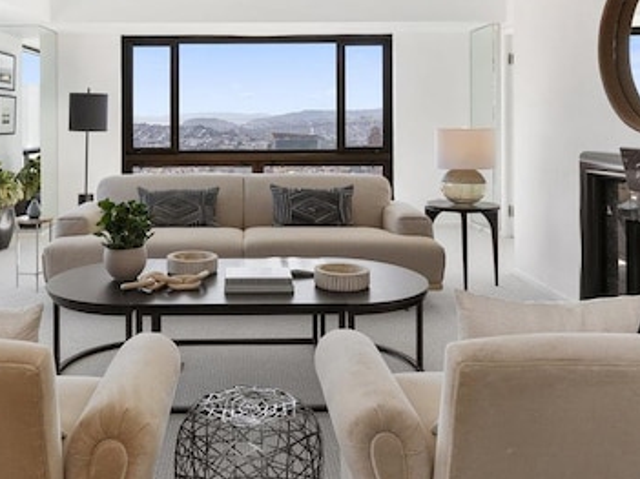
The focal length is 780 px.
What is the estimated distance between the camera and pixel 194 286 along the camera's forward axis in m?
3.37

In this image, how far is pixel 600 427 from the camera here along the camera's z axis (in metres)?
1.60

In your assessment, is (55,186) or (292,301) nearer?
(292,301)

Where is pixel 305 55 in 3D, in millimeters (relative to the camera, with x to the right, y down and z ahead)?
(-170, -2053, 8656)

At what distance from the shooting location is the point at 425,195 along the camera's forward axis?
8.76 meters

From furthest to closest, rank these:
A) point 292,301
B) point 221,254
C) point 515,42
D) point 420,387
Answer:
1. point 515,42
2. point 221,254
3. point 292,301
4. point 420,387

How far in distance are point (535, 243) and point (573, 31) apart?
154 centimetres

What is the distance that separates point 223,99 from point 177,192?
3.29 meters

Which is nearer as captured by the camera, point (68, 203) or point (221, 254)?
point (221, 254)

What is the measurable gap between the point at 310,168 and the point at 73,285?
5530 mm

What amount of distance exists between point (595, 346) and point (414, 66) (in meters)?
7.42

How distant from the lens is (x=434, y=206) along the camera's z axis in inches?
225

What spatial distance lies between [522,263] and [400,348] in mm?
2137

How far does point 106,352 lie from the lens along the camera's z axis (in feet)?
13.1

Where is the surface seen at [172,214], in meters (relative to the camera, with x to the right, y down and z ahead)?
(-1.04, -0.18, 5.42)

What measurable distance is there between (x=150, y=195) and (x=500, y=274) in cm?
284

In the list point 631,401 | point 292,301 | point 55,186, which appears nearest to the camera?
point 631,401

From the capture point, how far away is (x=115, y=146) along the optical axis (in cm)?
830

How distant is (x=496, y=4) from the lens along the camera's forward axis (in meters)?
7.56

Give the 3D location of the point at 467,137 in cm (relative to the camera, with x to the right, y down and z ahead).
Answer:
(103, -73, 563)

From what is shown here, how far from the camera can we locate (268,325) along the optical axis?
15.4 ft

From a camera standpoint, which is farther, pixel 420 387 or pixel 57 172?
pixel 57 172

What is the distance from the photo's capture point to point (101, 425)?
5.26 ft
